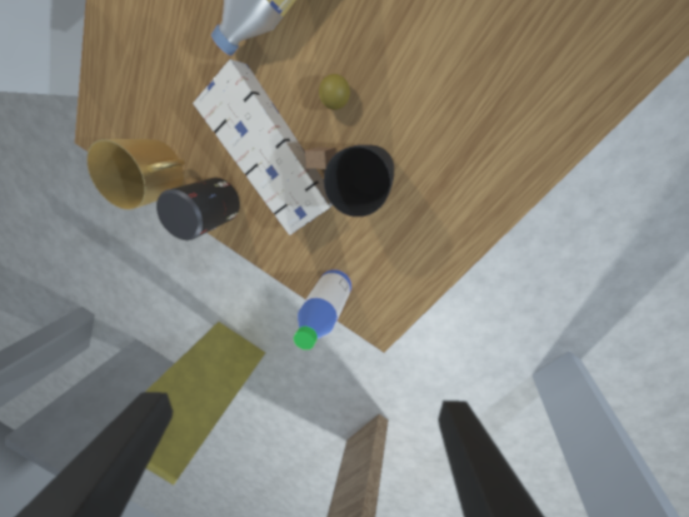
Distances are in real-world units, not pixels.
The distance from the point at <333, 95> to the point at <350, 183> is 114 mm.
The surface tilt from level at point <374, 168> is 0°.
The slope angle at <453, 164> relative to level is 0°.
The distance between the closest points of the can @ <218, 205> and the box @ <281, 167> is 54 mm.
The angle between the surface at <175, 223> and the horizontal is 0°.
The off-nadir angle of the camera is 27°.
